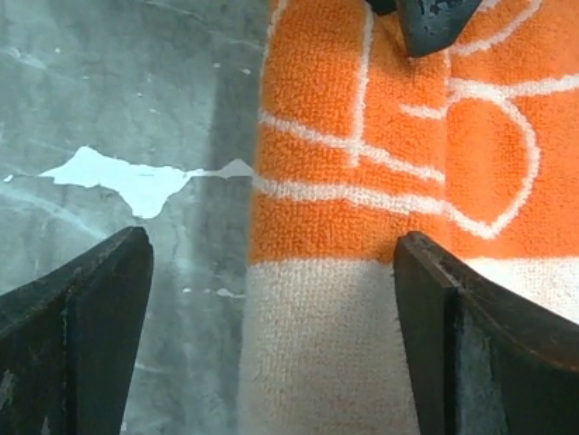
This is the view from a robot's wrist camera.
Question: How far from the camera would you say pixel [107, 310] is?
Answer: around 120 mm

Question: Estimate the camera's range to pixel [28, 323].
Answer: around 89 mm

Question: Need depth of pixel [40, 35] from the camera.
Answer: around 167 mm

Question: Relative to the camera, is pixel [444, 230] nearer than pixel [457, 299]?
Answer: no

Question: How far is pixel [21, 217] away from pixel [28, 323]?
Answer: around 84 mm

